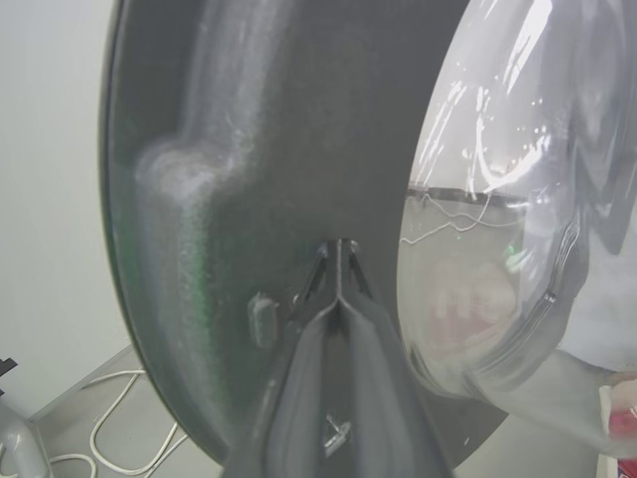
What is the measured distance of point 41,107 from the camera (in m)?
0.62

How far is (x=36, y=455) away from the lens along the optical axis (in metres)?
0.62

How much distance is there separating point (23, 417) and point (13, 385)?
0.07 meters

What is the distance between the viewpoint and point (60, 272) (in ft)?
2.35

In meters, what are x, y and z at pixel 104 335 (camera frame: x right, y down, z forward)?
(-0.516, 0.233, 0.826)

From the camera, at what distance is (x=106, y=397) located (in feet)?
2.79

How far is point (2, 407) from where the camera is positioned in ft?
2.07

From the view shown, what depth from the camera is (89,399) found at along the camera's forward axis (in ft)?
2.81

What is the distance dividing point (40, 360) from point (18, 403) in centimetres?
8.5

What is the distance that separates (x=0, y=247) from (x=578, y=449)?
1046 mm

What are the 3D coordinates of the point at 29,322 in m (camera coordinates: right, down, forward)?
(-0.579, 0.167, 0.683)

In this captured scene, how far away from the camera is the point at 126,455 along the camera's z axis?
69.2 cm

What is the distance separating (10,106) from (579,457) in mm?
1110

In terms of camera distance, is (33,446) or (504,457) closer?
(504,457)

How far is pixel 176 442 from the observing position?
693 mm

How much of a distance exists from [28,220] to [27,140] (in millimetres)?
149

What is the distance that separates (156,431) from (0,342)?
0.35 metres

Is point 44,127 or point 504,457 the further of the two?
point 44,127

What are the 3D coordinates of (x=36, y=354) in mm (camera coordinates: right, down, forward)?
(-583, 238, 704)

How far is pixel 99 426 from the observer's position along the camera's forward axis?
0.77m
